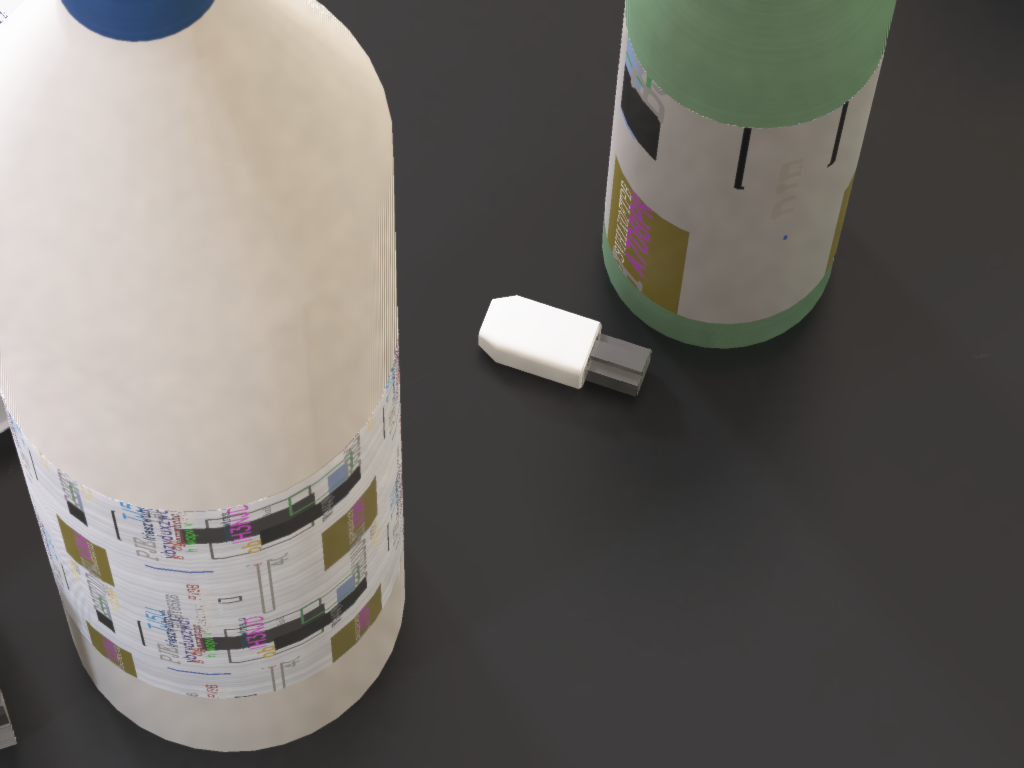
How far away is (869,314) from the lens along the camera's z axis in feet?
2.823

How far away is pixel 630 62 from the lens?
763 mm

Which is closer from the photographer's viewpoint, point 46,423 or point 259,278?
point 259,278

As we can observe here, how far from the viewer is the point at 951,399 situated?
0.850 m

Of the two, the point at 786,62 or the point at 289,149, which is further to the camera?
the point at 786,62

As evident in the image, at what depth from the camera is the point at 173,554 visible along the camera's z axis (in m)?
0.684

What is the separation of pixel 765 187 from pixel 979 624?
0.135m

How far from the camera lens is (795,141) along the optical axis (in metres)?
0.756

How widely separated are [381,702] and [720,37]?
0.655 ft

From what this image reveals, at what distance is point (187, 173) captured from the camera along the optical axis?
1.872ft

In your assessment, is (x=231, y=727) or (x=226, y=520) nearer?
(x=226, y=520)

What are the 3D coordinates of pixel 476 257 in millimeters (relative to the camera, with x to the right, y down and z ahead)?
(-10, -35, 865)

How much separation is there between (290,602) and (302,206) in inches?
6.20

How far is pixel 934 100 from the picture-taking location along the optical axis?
89.0 centimetres

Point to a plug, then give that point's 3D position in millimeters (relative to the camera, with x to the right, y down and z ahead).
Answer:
(560, 346), at (13, -10, 841)

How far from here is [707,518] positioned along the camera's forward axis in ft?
2.734

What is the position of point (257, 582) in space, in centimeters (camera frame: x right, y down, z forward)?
(-5.7, 4.4, 70.3)

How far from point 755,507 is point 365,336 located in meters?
0.222
